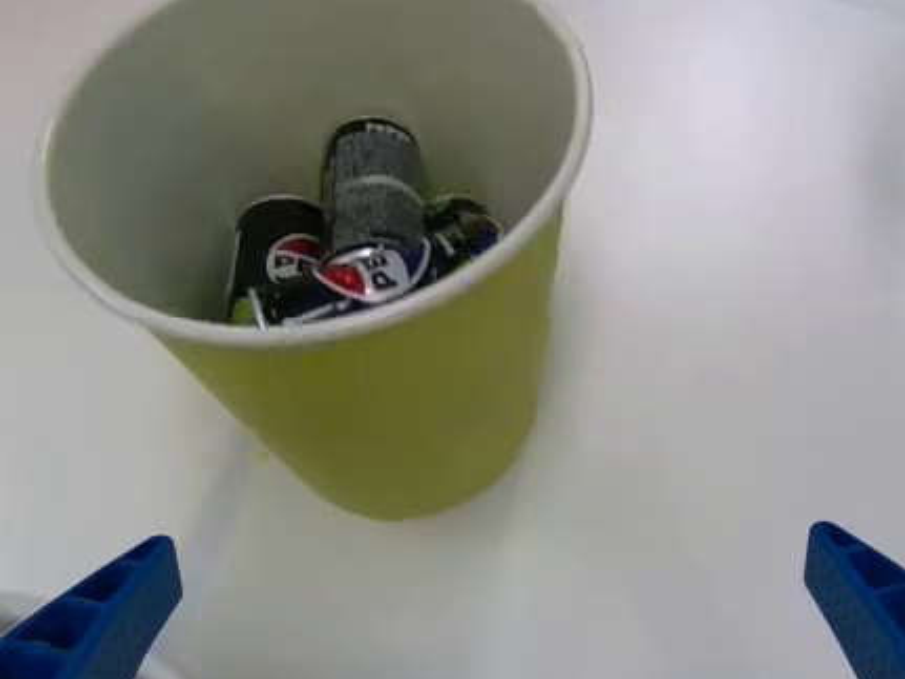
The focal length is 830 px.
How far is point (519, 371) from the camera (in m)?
0.362
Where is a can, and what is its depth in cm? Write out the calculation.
Pixel: (368, 179)
Edge pixels: (322, 186), (423, 186)
Span in pixels = 423 - 322 = 101 px
Real span ≈ 4.7 cm
Depth = focal length · real span / span in pixels = 830 · 4.7 / 101 = 38.6 cm
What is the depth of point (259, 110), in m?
0.395
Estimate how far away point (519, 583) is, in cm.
43.1
